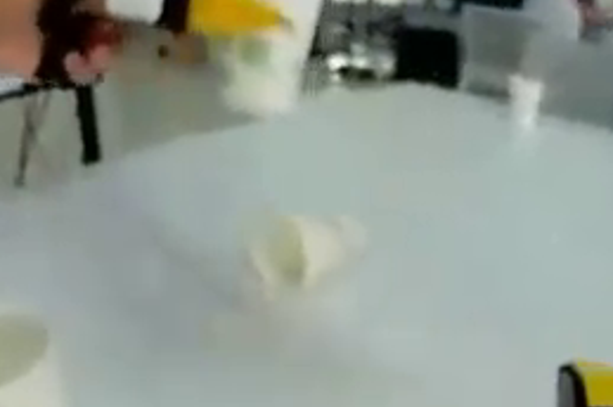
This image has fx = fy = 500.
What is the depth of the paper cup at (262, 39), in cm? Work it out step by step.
Actual span ≈ 4.9 cm
Opposite edges: (223, 38), (311, 41)
Span in the image = √((311 - 223)² + (41 - 38)²) = 88 px
Distance from the camera = focal length · actual span / span in the image = 500 · 4.9 / 88 = 27.8 cm
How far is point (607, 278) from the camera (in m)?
0.414
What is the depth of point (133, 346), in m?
0.366
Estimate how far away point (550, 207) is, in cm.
57.8
